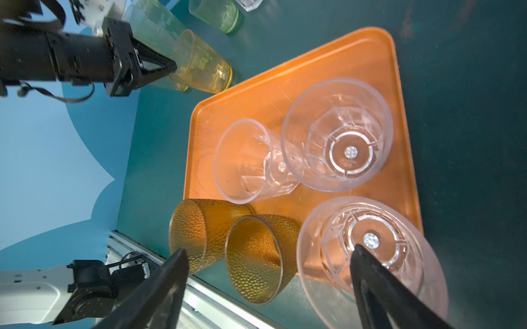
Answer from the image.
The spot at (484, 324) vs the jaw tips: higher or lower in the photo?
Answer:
Lower
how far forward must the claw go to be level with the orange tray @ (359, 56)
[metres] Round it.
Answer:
Approx. 0.19m
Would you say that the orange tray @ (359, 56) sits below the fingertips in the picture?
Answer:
No
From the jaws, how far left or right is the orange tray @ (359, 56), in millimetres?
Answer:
Right 121mm
